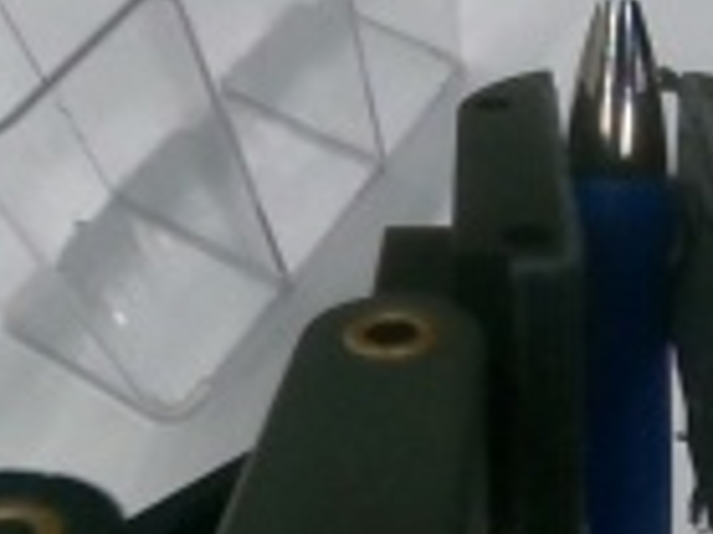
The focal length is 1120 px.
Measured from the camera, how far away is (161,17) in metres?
0.19

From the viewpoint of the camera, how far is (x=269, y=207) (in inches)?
10.01

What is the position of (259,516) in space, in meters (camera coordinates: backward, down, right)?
(-0.064, 0.014, -0.005)

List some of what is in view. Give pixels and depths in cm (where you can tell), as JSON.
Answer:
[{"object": "blue ballpoint pen", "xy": [618, 408], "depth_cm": 10.4}, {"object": "clear plastic organiser", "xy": [125, 89]}]

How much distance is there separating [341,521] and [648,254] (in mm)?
50

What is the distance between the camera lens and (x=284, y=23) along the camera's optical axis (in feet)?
0.74

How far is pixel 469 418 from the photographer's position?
0.231ft

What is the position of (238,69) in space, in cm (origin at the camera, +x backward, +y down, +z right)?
(-22.0, -3.8, -2.1)

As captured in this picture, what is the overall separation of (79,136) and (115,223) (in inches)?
0.95

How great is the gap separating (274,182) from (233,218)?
14 mm

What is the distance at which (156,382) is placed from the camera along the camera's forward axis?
254mm

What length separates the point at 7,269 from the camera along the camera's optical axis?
0.756 ft

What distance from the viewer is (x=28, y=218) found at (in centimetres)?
19.4

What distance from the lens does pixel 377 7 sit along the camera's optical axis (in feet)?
0.83
